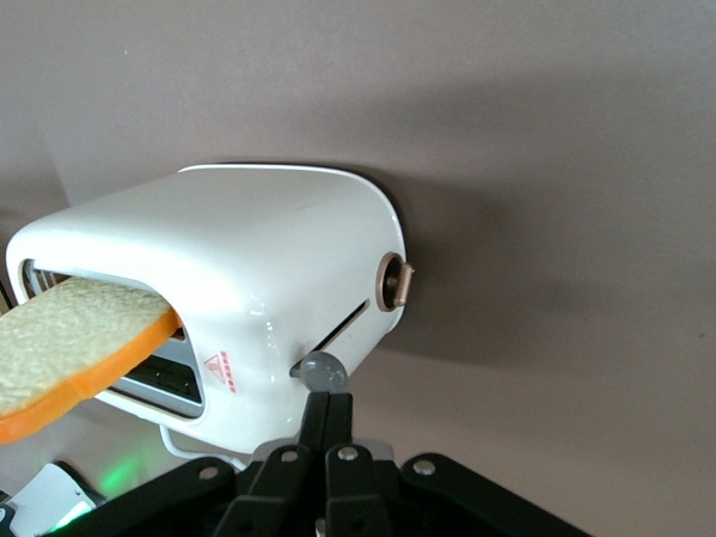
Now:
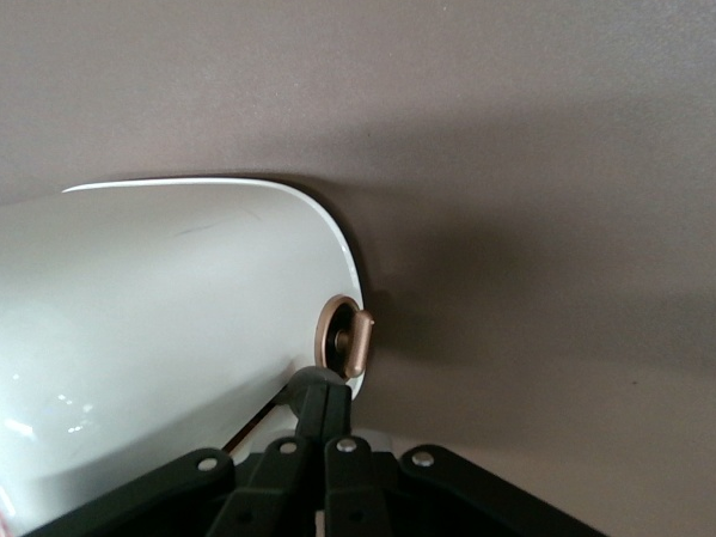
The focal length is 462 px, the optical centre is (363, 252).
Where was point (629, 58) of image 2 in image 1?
[593, 96]
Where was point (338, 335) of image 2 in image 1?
[390, 278]
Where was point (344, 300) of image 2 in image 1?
[394, 255]
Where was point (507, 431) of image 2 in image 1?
[504, 350]
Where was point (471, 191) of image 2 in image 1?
[484, 181]
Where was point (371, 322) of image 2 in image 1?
[411, 270]
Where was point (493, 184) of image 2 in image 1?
[499, 176]
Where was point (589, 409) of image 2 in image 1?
[562, 335]
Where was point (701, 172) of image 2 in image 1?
[638, 175]
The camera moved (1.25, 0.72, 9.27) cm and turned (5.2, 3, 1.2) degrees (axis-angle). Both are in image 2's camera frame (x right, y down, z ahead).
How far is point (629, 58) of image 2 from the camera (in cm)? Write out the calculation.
Same point in image 1: (593, 96)
Lens distortion: small
With the camera's turn undone = (593, 96) rotated by (-5.2, -3, -1.2) degrees = (555, 140)
Parallax in y = 140 − 58 = 82 px
Pixels from centre = 140 − 252 = -112 px
Depth = (focal length × move down − pixels from centre × move ahead) ÷ parallax = (462 × 0.72 − (-112) × 9.27) ÷ 82 = (332.64 − (-1038.24)) ÷ 82 = 1370.88 ÷ 82 = 16.7 cm
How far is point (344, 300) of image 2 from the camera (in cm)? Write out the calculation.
Same point in image 1: (394, 255)
Lens distortion: small
With the camera's turn undone = (394, 255) rotated by (-5.2, -3, -1.2) degrees = (370, 297)
Parallax in x = 370 − 344 = 26 px
Pixels from centre = 370 − 363 = 7 px
Depth = (focal length × move right − pixels from centre × move ahead) ÷ parallax = (462 × 1.25 − 7 × 9.27) ÷ 26 = (577.5 − 64.89) ÷ 26 = 512.61 ÷ 26 = 19.7 cm
